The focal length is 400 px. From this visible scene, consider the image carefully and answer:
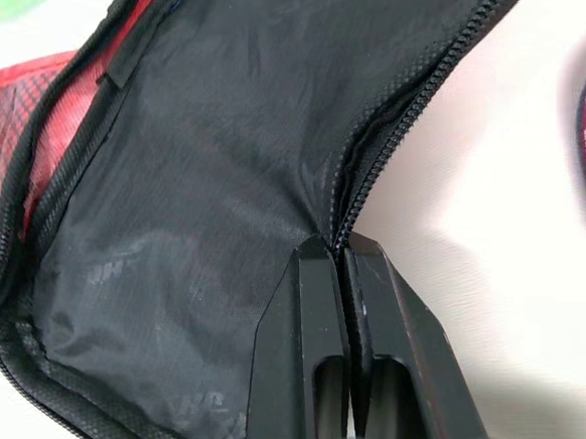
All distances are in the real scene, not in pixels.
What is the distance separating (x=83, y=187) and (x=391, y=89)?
11.3 centimetres

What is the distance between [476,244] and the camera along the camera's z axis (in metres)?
0.120

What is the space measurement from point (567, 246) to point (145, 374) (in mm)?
127

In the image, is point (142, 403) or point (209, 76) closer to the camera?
point (142, 403)

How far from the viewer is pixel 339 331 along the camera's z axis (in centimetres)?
6.3

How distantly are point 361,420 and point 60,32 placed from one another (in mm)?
244

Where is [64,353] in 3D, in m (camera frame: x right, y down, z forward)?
(-0.068, 0.040, 0.117)

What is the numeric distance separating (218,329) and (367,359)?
0.055 m

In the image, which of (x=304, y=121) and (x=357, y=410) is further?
(x=304, y=121)

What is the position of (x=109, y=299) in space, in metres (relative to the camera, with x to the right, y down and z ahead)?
(-0.055, 0.024, 0.119)

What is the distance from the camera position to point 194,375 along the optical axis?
0.341ft

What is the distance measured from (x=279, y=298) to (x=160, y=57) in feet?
0.422

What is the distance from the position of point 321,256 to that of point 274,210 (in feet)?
0.127

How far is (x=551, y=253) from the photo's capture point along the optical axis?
4.59 inches

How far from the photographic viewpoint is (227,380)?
0.101m

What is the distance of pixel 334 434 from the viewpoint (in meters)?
0.063

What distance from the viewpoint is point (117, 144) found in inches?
5.65

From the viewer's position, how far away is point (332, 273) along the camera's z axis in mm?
73

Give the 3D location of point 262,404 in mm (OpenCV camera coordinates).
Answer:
(-4, 26, 55)

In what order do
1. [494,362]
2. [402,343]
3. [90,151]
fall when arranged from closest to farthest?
1. [402,343]
2. [494,362]
3. [90,151]

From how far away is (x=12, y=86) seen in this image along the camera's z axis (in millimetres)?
168

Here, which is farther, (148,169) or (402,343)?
(148,169)

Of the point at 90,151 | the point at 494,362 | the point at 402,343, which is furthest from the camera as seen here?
the point at 90,151
